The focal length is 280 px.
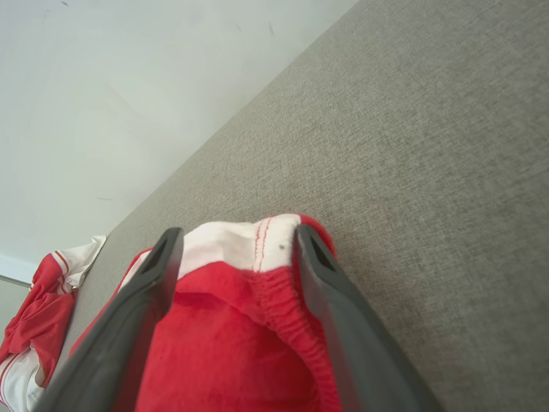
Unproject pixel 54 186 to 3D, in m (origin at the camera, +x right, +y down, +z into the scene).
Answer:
(-0.539, -0.049, 0.647)

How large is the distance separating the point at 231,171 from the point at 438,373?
0.197 meters

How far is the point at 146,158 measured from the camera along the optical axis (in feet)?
1.925

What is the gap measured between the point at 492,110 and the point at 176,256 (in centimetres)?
13.4

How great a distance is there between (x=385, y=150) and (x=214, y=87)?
40.7cm

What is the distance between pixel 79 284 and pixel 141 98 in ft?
1.132

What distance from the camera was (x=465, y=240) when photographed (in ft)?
0.339

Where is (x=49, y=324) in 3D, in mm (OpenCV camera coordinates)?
(-322, 169, 360)

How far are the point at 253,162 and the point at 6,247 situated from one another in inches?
43.25

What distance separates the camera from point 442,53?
0.492 ft

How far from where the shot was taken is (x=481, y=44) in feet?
0.450

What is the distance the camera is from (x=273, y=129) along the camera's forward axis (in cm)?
23.1

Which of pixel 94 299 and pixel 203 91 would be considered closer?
pixel 94 299

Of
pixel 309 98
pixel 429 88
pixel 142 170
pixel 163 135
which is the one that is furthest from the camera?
pixel 142 170

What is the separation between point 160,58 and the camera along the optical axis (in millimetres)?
442

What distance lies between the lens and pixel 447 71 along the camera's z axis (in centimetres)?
14.2

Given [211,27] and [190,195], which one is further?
[211,27]

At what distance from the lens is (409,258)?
0.371 ft

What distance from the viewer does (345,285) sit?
0.080m

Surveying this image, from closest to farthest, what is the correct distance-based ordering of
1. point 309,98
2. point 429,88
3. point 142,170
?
point 429,88, point 309,98, point 142,170

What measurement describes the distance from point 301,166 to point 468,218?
95 mm

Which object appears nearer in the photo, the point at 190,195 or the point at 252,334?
the point at 252,334

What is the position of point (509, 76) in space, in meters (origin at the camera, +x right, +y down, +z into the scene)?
(0.093, -0.051, 0.121)
